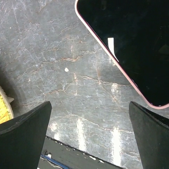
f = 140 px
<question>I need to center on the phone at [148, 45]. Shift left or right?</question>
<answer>Confirmed: right.</answer>
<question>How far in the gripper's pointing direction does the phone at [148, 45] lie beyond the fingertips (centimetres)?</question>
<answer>Looks like 3.1 centimetres.</answer>
